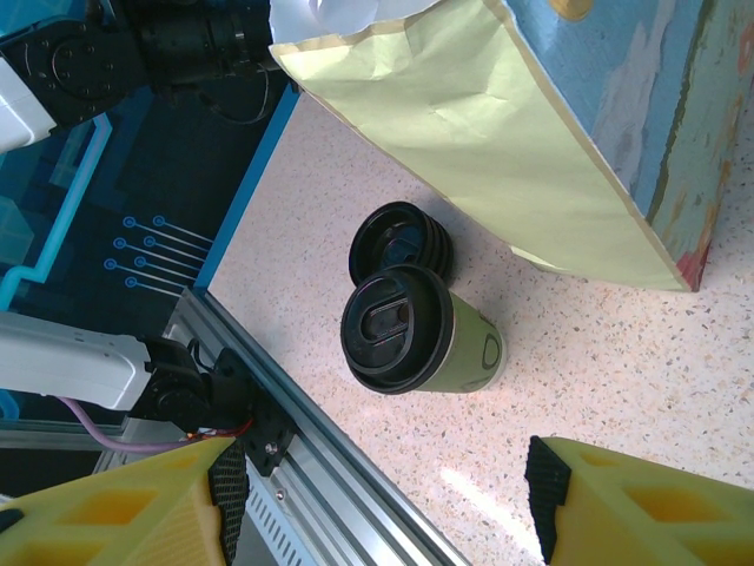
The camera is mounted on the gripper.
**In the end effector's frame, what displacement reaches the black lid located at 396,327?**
right by 9 mm, then down by 80 mm, then forward by 185 mm

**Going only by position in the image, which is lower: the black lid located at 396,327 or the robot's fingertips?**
the robot's fingertips

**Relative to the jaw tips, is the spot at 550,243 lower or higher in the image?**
higher

